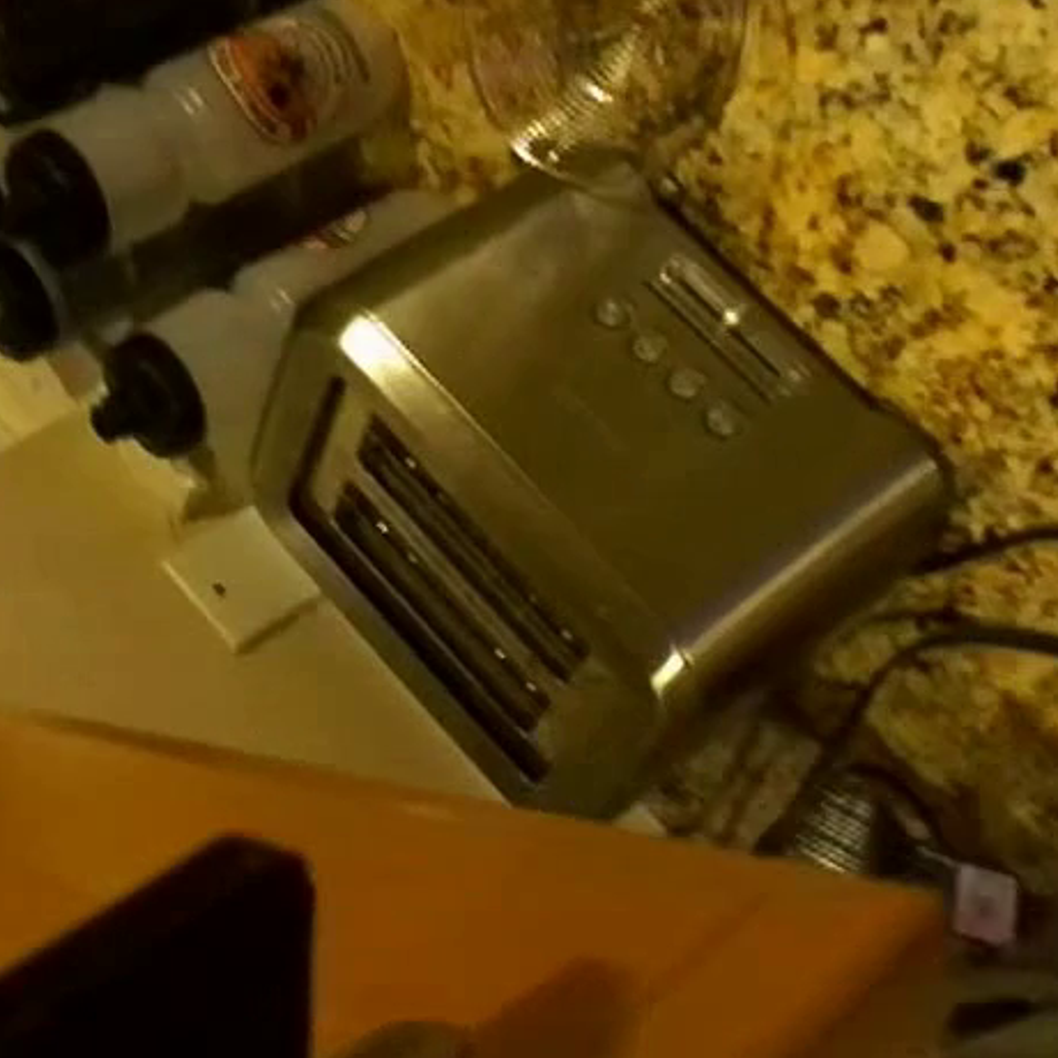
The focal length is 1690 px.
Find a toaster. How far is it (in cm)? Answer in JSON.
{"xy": [587, 488], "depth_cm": 70.6}
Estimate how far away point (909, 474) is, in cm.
75.2
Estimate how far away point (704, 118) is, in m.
0.770
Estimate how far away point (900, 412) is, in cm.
76.8
